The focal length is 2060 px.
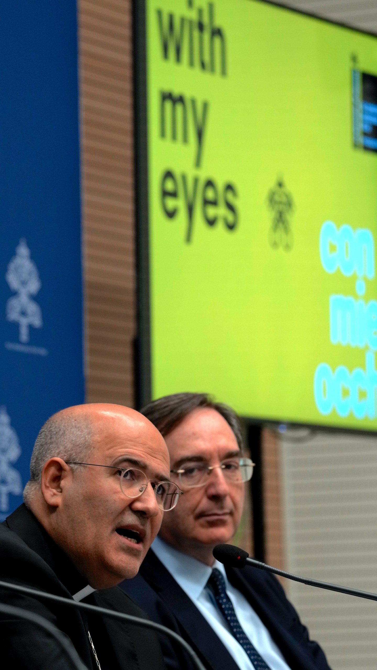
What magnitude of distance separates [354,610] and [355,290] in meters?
4.26

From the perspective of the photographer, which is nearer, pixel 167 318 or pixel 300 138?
pixel 167 318

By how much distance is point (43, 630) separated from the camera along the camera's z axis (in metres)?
3.28

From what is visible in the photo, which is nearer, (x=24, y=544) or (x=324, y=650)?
(x=24, y=544)

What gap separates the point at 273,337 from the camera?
7.98 meters

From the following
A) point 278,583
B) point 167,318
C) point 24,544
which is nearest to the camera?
point 24,544

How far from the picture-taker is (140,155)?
7273 millimetres

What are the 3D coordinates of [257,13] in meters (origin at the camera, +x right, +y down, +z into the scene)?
(0.28, -1.31, 8.42)

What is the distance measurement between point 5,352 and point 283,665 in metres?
1.50

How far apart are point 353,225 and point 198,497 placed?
11.9 feet

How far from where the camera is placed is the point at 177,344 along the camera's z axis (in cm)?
724

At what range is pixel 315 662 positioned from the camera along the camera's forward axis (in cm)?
558

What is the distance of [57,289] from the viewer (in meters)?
6.79

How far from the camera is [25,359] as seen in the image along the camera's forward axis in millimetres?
6434

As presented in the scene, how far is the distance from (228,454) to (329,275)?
3.13 meters

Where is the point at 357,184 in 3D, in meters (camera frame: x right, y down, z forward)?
(0.73, -0.65, 8.97)

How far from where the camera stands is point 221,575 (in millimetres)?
5418

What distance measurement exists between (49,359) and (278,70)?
2367mm

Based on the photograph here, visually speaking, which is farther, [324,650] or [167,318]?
[324,650]

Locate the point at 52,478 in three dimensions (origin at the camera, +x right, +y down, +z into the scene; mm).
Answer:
(-257, 271, 3908)

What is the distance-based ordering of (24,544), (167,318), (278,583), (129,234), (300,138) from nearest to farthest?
(24,544) → (278,583) → (167,318) → (300,138) → (129,234)

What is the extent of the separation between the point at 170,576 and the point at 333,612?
7.55 m

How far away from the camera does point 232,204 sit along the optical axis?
26.1 feet
